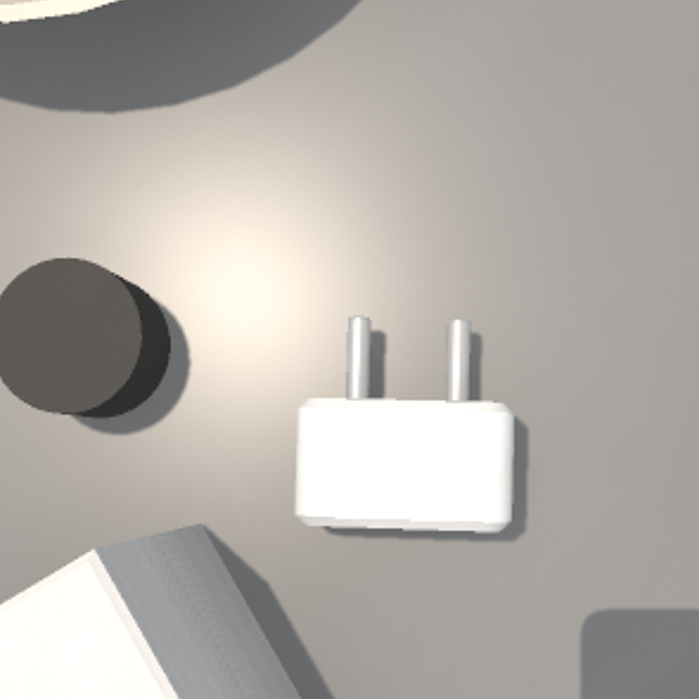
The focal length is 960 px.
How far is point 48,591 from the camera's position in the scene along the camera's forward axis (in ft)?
0.444

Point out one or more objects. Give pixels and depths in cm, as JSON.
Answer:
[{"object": "plug", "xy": [406, 451], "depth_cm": 17.2}, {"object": "cap", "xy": [79, 340], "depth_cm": 18.1}]

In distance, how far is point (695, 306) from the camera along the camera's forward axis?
186 mm

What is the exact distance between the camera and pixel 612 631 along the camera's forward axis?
180 mm

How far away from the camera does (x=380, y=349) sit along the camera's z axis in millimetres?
192

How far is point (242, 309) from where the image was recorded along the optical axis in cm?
19.7

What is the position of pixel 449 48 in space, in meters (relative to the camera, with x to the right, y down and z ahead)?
(0.020, -0.060, 0.198)

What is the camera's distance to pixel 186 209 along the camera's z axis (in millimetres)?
200

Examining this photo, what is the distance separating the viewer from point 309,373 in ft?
0.635

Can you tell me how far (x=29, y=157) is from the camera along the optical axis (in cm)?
20.6
